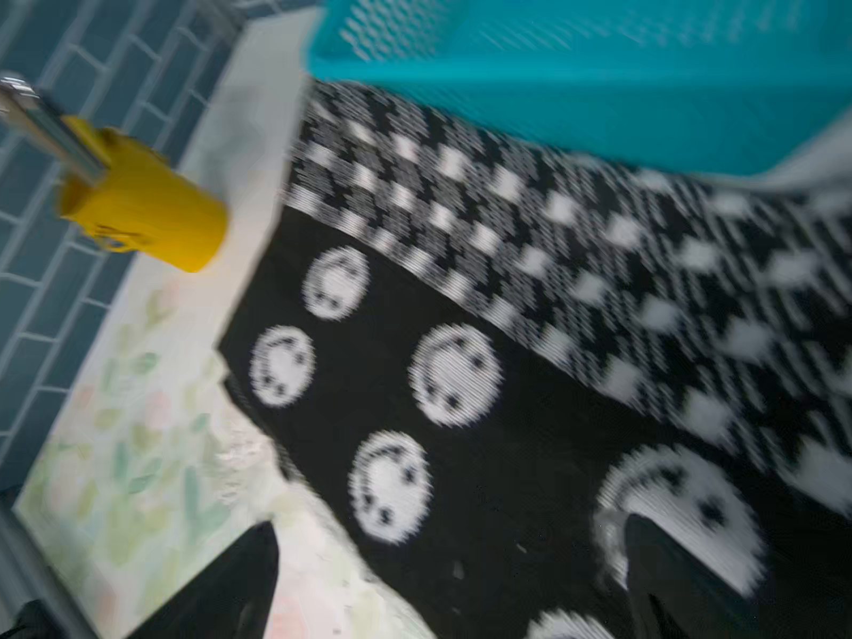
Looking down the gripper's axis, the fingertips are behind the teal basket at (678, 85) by 4.7 inches.
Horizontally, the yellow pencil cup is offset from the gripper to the left.
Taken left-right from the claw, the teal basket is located 4.1 inches right.
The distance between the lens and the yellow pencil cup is 14.4 inches.
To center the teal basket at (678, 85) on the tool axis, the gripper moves 4.1 inches right and 4.2 inches up.
